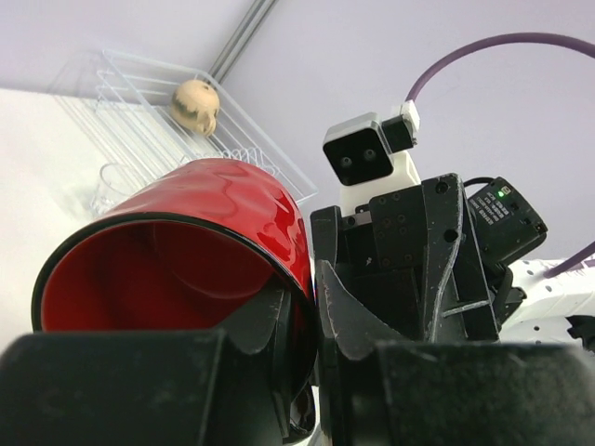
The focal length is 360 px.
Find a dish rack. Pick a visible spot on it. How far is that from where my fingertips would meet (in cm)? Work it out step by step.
Where the fingertips would meet: at (304, 270), depth ≈ 14.9 cm
Dish rack: at (141, 137), depth ≈ 71.2 cm
Ahead = object depth − fingertip depth = 71.2 − 14.9 = 56.3 cm
Right of the fingertips ≈ -31.8 cm
Down from the fingertips ≈ -19.0 cm
Total distance = √(ahead² + right² + down²) = √(56.3² + (-31.8)² + (-19.0)²) = 67.4 cm
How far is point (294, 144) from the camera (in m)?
0.868
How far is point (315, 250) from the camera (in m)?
0.241
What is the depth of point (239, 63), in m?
0.885
